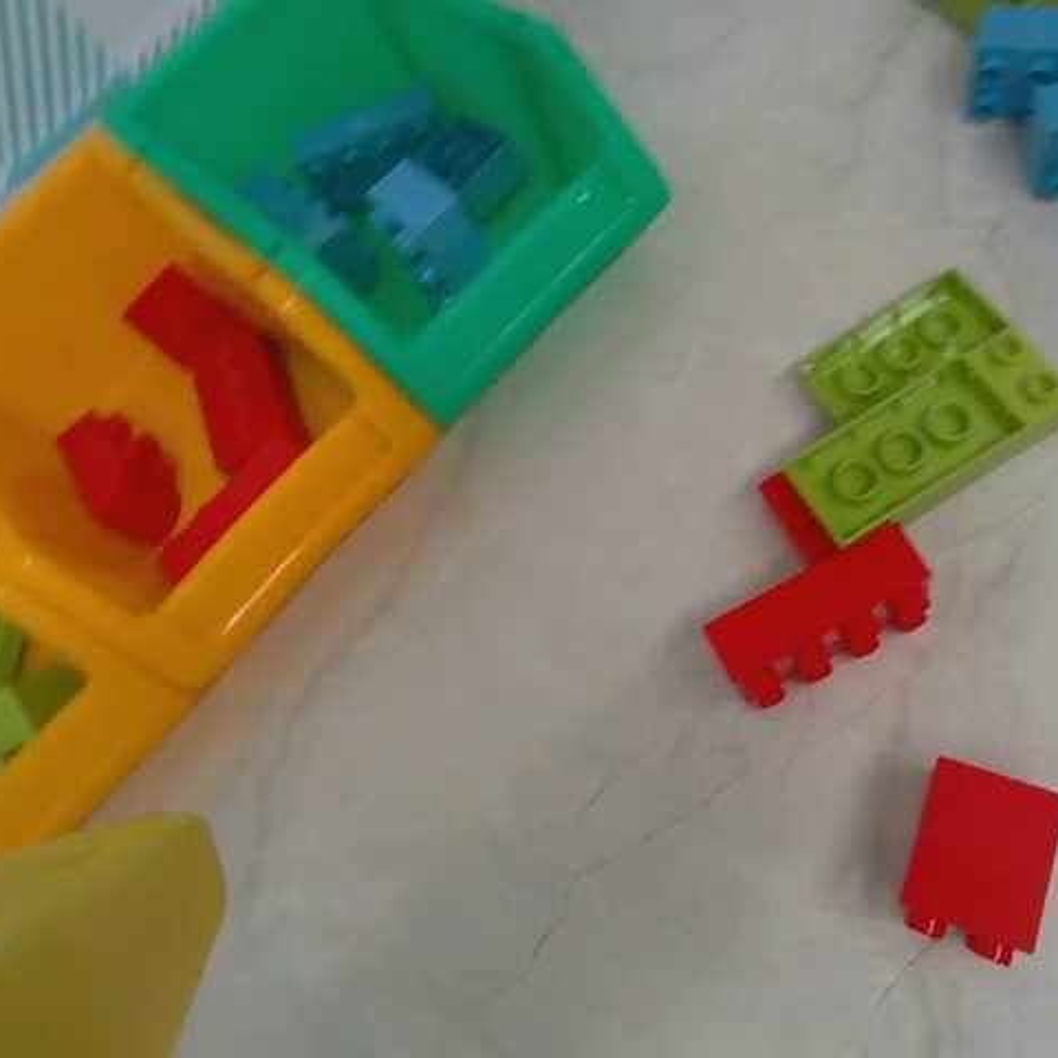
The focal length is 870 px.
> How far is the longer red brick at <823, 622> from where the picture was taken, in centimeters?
Roughly 24.1 cm
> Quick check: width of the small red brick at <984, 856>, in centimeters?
Roughly 3.2 cm
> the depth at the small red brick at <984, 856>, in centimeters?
Roughly 20.9 cm
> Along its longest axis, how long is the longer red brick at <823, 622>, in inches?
Roughly 2.5 in
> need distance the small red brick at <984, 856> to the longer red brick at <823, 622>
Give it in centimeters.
Roughly 7.0 cm
